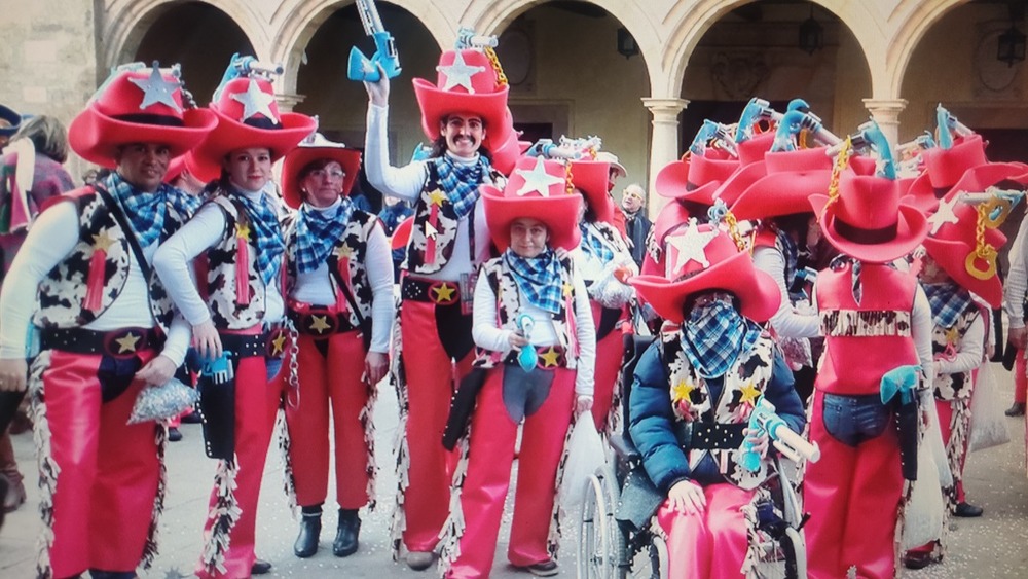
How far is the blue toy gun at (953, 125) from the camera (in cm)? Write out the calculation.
Edge pixels: (941, 103), (941, 148)
Physical size ≈ 24.2 cm
Apparent size = 148 − 103 = 45 px
Focal length ≈ 980 px
Depth = focal length × physical size / apparent size = 980 × 24.2 / 45 = 527.0 cm
